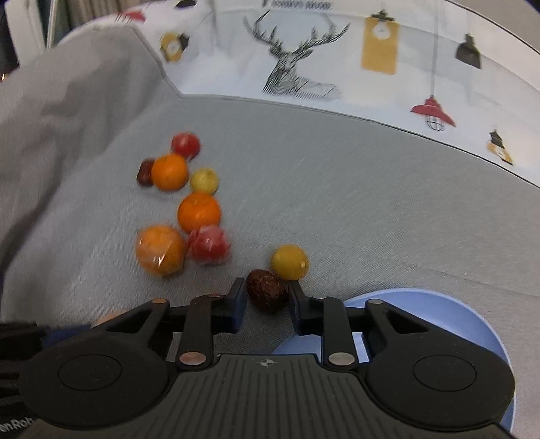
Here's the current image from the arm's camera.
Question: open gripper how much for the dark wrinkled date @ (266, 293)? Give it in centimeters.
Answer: 3.2

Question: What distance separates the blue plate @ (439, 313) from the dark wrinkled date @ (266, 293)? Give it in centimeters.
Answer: 11.9

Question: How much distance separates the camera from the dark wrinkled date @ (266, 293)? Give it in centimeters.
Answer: 15.2

